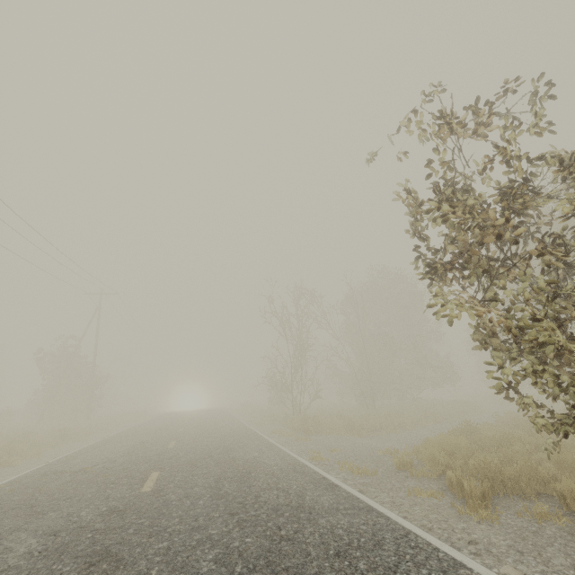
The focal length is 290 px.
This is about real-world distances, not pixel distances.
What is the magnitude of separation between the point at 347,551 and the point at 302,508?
1342 millimetres

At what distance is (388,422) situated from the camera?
50.0 ft

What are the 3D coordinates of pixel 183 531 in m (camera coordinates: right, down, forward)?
(-1.34, 3.15, 3.72)

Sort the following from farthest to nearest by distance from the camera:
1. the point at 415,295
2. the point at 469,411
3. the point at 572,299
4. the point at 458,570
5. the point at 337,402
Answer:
the point at 337,402 → the point at 415,295 → the point at 469,411 → the point at 572,299 → the point at 458,570

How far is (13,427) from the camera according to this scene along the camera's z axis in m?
21.4

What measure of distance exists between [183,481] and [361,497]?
141 inches

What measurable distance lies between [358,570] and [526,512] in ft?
11.1

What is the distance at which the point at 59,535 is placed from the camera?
3795 millimetres

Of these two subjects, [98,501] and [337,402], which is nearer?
[98,501]

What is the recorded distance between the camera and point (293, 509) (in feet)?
14.2

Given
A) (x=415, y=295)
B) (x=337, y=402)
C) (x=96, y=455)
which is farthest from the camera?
(x=337, y=402)

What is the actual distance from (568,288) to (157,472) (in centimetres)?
821

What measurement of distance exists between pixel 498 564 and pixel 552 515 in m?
2.04

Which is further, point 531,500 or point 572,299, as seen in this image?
point 531,500

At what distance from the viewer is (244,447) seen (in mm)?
9477

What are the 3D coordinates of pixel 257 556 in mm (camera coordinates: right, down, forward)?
(-323, 2892, 3090)

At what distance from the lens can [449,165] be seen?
3.75 metres

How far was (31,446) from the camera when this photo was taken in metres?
12.7

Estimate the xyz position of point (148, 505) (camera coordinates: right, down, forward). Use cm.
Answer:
(-225, 353, 466)

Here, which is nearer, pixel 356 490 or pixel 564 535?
pixel 564 535

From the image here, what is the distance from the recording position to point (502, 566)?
3.10 meters

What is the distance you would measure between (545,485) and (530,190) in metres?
5.32

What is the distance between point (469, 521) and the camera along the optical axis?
4.21 metres
